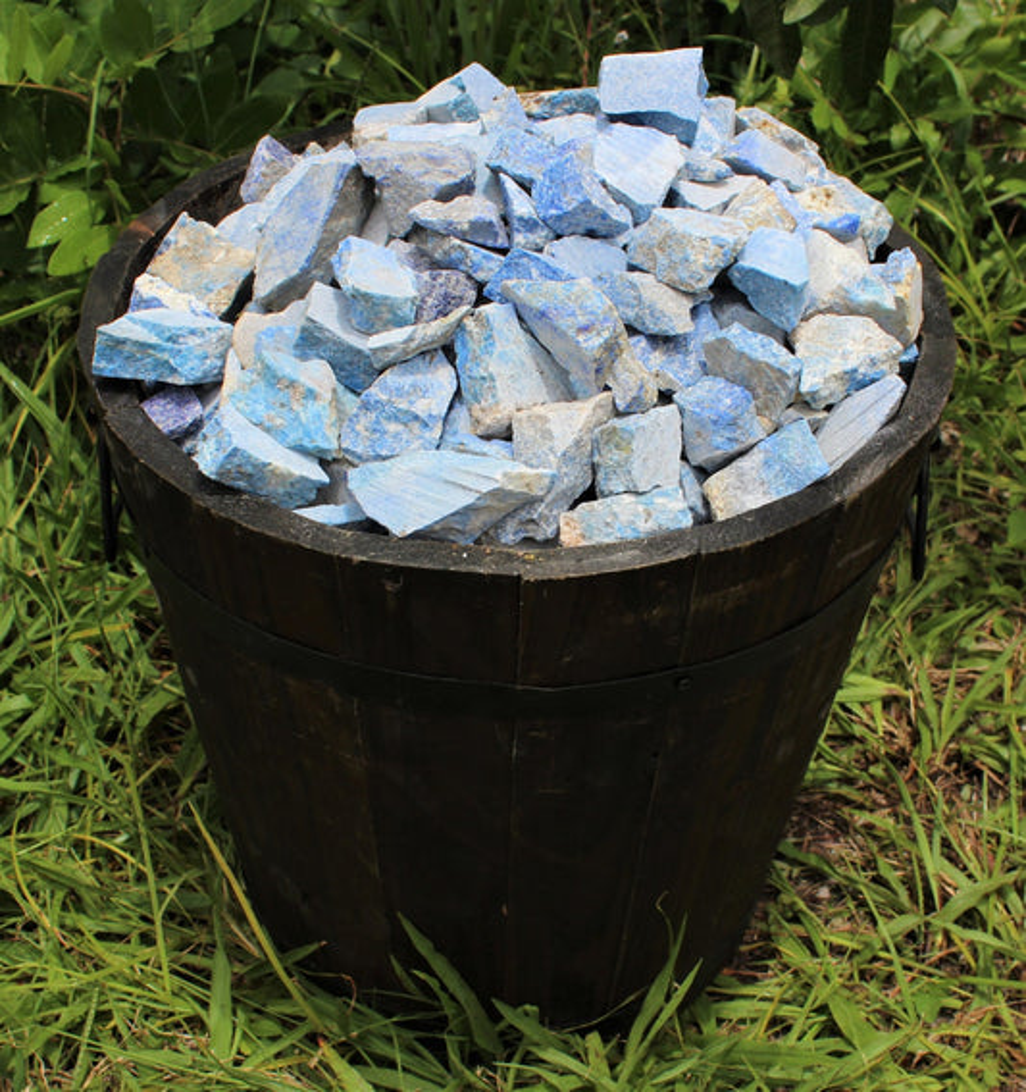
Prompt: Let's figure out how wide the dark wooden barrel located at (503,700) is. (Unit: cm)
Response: 39.9

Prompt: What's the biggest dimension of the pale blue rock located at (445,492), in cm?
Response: 8.6

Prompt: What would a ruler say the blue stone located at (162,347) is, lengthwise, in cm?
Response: 6.3

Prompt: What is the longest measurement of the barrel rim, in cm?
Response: 35.1

